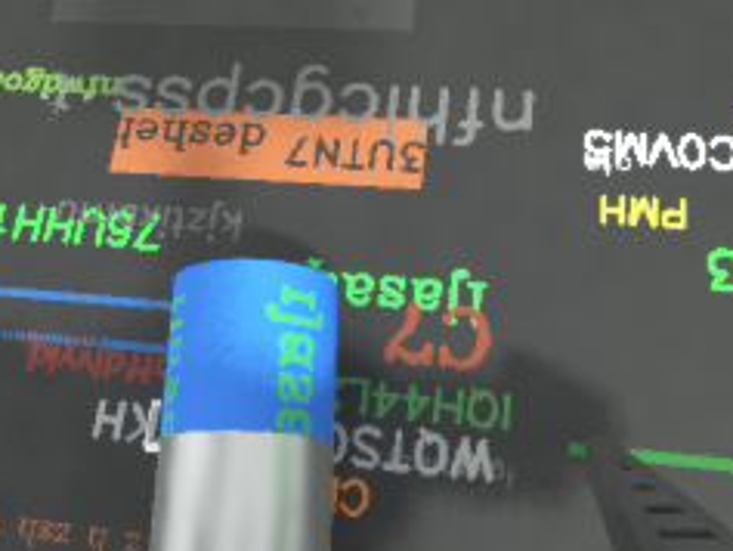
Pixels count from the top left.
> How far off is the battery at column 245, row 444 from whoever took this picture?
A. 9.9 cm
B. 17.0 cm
B
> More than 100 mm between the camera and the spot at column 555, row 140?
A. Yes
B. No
A
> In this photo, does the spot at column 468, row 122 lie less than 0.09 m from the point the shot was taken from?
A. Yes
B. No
B
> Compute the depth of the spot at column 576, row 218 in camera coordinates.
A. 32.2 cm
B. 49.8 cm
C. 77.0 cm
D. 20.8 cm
D
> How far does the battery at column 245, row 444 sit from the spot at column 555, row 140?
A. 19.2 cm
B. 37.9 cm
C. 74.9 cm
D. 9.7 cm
D
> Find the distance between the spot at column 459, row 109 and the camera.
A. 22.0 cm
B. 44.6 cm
A
